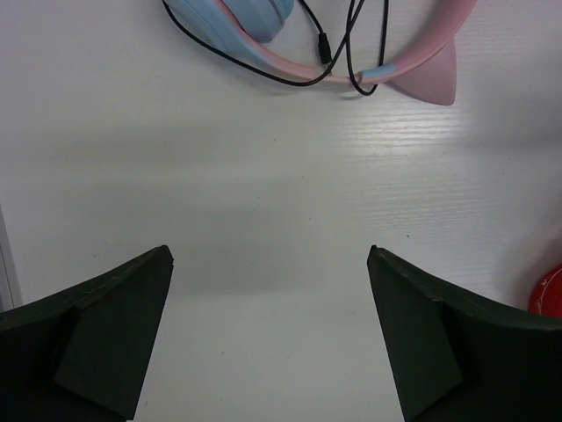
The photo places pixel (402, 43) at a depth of 24.5 cm.
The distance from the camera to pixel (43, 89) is 25.9 cm.
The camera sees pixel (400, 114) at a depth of 25.6 cm.
